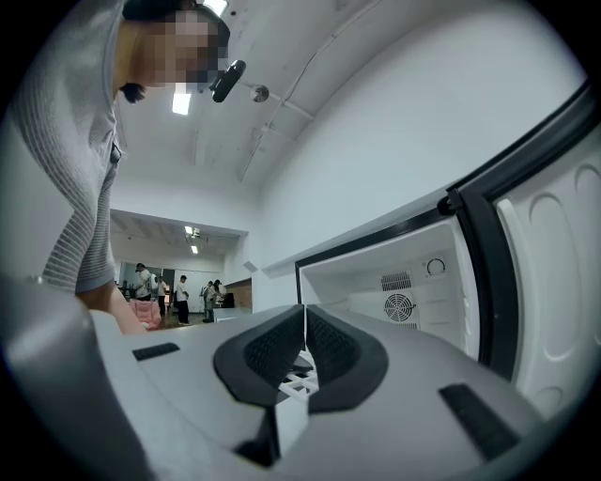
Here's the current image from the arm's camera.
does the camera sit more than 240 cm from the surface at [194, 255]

Yes.

